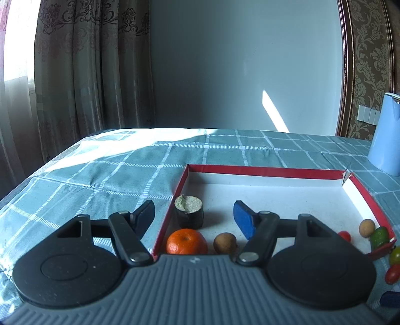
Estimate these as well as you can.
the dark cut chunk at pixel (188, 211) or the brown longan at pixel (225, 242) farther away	dark cut chunk
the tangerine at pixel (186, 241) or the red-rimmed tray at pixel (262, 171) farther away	red-rimmed tray
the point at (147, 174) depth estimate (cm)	35.2
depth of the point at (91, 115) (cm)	75.6
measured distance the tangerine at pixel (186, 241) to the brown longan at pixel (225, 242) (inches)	1.6
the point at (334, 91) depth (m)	0.807
